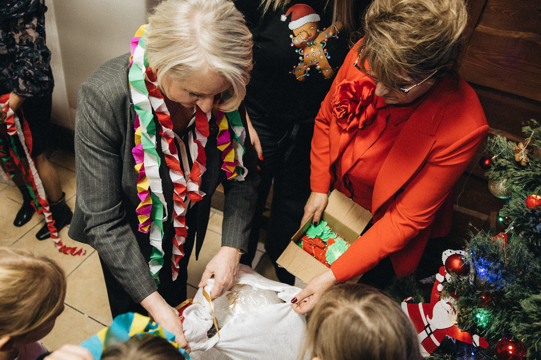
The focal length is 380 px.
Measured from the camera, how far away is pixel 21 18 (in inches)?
81.2

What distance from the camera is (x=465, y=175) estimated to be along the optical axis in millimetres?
2253

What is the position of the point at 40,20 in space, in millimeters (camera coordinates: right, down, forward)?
(-1311, -912, 2144)

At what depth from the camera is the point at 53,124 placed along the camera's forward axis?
3173mm

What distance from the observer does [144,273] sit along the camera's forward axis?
1251mm

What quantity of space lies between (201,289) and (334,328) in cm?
62

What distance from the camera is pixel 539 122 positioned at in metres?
2.02

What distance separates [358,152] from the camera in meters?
1.48

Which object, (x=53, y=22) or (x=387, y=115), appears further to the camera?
(x=53, y=22)

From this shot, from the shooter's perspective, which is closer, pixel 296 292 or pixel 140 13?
pixel 296 292

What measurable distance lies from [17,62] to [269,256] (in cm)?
189

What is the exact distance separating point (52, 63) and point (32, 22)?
2.54ft

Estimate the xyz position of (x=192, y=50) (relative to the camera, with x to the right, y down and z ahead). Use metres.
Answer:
(-0.22, -0.36, 1.06)

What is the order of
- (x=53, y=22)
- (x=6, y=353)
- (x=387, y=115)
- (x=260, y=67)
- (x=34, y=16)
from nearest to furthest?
1. (x=6, y=353)
2. (x=387, y=115)
3. (x=260, y=67)
4. (x=34, y=16)
5. (x=53, y=22)

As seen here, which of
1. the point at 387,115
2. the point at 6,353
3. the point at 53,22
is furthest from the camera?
the point at 53,22

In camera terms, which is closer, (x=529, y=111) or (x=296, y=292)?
(x=296, y=292)

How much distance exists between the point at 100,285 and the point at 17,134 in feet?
3.52

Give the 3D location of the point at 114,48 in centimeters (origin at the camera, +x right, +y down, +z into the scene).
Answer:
(-106, -90, 256)

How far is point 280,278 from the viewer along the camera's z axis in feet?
7.82

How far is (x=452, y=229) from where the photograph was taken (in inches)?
93.6

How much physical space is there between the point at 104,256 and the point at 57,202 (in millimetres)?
1682

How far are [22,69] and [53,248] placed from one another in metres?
1.17

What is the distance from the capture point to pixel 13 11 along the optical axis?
202cm
